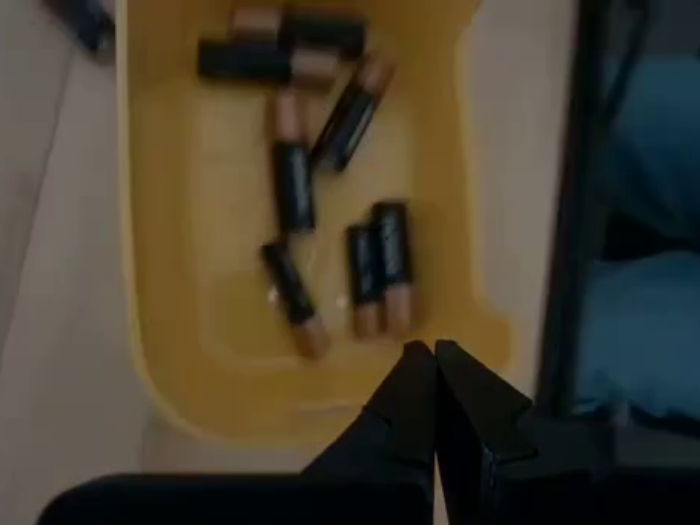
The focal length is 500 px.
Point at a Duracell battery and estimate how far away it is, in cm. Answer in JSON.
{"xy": [309, 335], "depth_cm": 17.6}
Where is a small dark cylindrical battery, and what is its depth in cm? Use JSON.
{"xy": [255, 62], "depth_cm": 17.4}
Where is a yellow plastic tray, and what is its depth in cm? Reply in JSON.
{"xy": [235, 386], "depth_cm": 17.0}
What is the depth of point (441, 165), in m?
0.191
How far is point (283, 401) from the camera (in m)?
0.172
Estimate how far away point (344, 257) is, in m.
0.188
